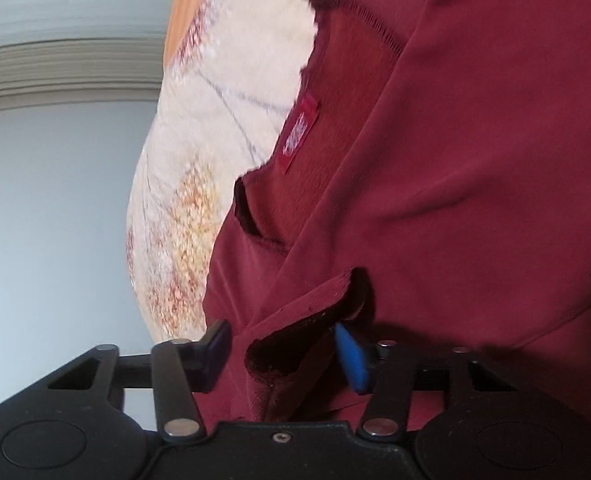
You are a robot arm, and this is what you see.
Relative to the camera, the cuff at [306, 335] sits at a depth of 144 mm.
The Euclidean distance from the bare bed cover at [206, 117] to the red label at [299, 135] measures 148 mm.
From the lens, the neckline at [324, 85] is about 178 mm away.
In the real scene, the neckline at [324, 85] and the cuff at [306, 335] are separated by 134 mm, point to point.
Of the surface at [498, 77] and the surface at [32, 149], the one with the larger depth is the surface at [32, 149].
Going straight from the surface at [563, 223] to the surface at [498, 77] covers 59 mm.
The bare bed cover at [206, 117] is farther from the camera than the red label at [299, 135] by 105 mm.
